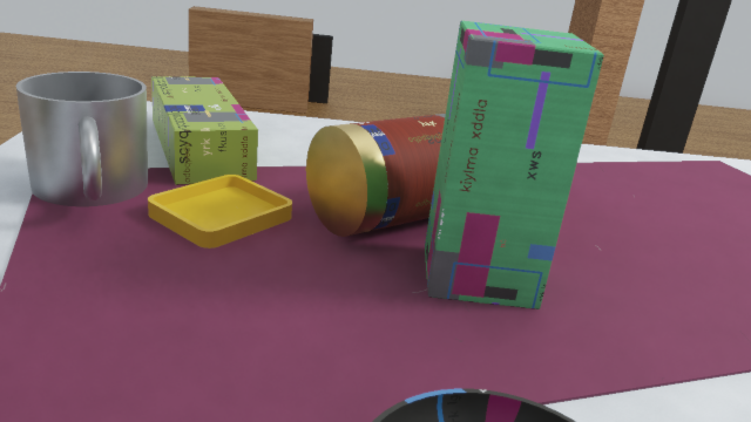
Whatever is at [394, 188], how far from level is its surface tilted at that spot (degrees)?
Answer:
80
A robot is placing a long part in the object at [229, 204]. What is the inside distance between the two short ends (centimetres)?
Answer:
6.7
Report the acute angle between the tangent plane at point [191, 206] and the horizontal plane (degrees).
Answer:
0
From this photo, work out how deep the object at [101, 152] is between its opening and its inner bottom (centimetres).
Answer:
6.1
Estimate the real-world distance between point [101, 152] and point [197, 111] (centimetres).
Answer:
9.8
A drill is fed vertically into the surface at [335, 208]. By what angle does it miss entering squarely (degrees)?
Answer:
90
